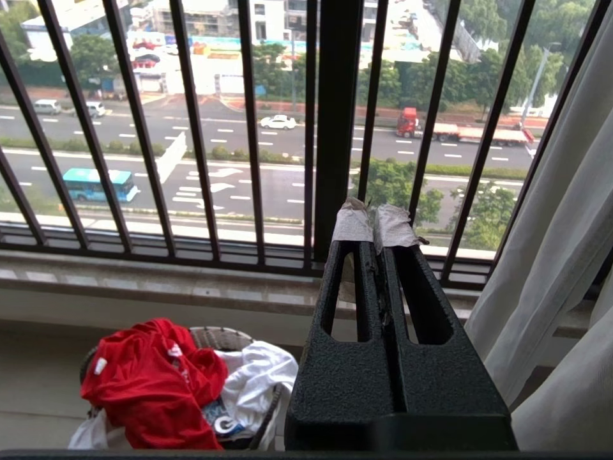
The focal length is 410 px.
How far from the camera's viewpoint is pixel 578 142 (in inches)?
17.57

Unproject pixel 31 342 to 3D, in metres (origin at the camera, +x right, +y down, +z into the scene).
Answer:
(-0.860, 0.353, 1.345)

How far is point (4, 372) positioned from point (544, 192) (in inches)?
59.15

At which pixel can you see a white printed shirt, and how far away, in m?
[255, 383], 0.856 m

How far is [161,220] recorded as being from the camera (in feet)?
3.639

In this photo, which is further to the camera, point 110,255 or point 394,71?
point 110,255

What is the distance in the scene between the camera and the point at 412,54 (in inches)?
31.39

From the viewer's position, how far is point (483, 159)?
910 mm

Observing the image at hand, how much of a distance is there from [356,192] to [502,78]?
404 millimetres

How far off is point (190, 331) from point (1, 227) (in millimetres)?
697

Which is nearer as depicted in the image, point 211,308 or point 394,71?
point 394,71

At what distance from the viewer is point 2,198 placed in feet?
3.885

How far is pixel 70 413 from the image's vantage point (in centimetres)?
119.2

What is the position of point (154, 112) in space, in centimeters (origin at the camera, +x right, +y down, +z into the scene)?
(-33.9, -26.2, 94.5)

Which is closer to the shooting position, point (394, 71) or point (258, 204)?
point (394, 71)

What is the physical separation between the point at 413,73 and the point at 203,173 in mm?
530

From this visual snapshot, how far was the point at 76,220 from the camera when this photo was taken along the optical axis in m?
1.154

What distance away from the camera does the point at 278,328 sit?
1213 millimetres

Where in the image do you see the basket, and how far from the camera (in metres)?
(212, 335), 0.983 metres
